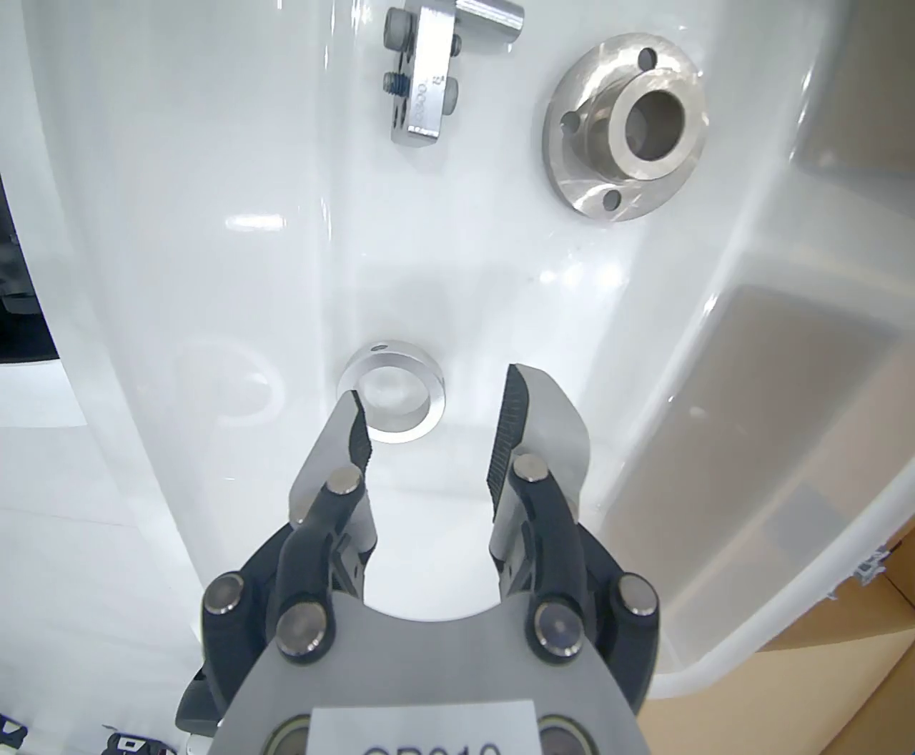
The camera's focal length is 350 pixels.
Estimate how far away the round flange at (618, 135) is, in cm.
11.8
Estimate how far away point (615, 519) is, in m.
0.193
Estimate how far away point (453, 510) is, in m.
0.222
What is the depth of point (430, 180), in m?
0.129
